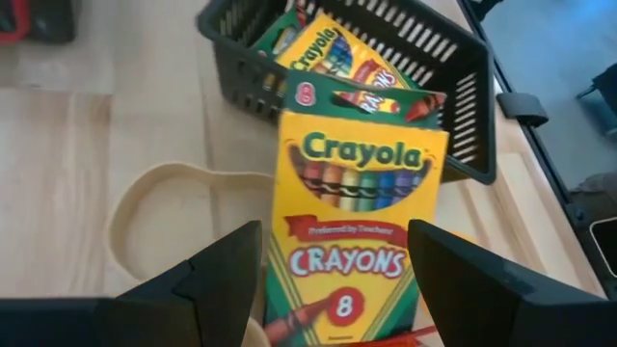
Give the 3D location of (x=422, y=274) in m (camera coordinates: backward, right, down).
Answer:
(-0.096, 0.035, 0.030)

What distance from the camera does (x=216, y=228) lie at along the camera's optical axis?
5.83 inches

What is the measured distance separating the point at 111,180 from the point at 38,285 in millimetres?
47

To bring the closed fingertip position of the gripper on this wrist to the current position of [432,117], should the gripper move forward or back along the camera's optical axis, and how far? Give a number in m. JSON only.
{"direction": "forward", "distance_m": 0.025}

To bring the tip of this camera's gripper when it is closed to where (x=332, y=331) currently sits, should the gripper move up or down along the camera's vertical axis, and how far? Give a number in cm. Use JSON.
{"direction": "down", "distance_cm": 4.5}

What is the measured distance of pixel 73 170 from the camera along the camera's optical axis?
0.446 ft

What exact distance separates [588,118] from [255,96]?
8.910ft

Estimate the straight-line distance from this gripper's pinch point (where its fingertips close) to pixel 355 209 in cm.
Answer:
1.7

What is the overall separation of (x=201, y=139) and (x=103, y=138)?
0.044m

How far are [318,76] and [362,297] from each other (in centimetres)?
9.2

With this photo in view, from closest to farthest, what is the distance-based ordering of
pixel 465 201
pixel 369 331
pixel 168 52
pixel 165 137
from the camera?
pixel 369 331 < pixel 165 137 < pixel 168 52 < pixel 465 201

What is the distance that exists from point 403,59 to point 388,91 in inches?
4.26

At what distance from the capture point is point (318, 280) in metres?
0.125

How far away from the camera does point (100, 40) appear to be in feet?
0.544

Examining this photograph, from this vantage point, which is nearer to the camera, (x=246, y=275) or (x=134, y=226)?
(x=246, y=275)

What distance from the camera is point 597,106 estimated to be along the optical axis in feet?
7.081

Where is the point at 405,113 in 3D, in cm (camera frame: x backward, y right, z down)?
(-12.8, 3.9, -2.6)

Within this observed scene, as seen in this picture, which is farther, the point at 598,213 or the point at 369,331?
the point at 598,213

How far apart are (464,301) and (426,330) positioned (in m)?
0.103

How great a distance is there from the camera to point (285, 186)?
11.8cm

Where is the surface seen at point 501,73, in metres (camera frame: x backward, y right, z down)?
(-0.313, 0.194, -0.104)

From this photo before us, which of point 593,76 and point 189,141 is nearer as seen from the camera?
point 189,141

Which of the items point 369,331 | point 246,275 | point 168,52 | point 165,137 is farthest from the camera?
point 168,52

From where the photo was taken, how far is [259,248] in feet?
0.330

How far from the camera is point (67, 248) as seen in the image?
124mm

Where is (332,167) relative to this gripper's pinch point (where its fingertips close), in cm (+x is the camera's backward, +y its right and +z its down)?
(-1.0, -0.2, -2.3)

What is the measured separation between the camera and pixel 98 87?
15.5 centimetres
